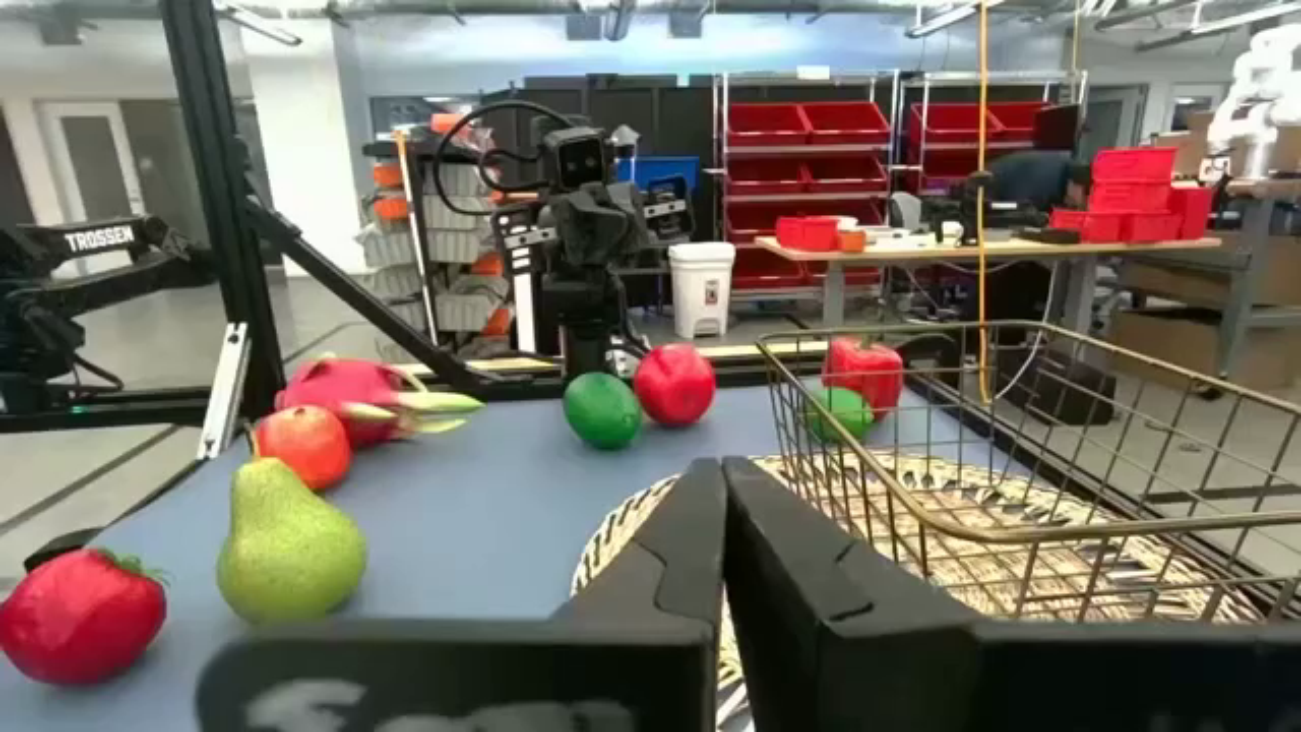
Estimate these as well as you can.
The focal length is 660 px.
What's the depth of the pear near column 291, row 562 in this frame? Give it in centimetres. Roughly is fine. About 36 centimetres
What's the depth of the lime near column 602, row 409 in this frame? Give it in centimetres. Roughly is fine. About 58 centimetres
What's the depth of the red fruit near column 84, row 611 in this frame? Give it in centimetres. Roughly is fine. About 32 centimetres
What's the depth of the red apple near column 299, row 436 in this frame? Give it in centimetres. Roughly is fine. About 51 centimetres
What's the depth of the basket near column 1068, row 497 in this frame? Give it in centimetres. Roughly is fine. About 47 centimetres
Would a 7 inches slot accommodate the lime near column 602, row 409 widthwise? Yes
